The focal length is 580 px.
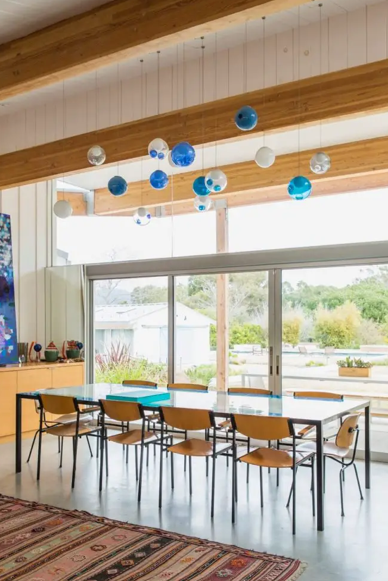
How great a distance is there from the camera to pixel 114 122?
6209mm

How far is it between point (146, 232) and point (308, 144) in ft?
9.62

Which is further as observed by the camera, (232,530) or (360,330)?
(360,330)

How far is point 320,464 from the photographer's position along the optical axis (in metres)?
4.20

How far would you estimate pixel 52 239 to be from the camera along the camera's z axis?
9100mm

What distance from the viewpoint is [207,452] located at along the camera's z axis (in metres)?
4.75

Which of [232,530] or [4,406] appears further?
[4,406]

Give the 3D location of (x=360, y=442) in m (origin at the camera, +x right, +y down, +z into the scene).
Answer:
(1.91, 1.74, 6.64)

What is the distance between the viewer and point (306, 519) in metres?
4.45

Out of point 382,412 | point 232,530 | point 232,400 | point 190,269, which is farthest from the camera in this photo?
point 190,269

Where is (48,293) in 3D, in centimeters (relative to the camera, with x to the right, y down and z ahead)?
(-225, 4, 896)

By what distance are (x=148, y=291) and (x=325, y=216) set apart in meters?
2.78

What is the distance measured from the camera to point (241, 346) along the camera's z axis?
762 centimetres

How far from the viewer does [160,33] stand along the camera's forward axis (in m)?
4.24

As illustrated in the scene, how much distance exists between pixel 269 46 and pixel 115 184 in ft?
5.94

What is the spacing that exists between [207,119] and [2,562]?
13.4 ft

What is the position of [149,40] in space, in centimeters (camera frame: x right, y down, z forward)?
(-33, -185, 430)

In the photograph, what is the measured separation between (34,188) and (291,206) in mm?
3891

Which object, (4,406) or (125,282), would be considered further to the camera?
(125,282)

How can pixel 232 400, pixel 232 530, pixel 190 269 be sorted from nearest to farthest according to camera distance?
pixel 232 530
pixel 232 400
pixel 190 269

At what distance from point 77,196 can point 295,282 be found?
4.11 meters

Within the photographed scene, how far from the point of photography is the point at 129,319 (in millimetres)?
8702

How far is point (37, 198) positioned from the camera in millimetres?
8815
